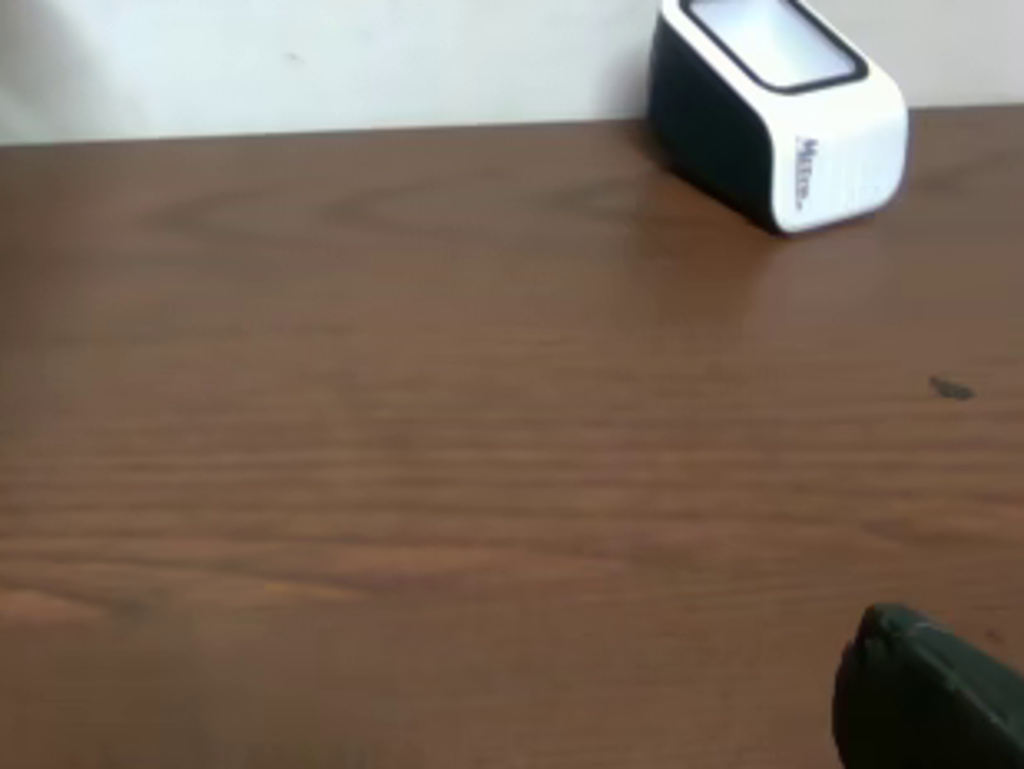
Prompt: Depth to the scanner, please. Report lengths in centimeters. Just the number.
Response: 49.2

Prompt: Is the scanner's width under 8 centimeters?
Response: no

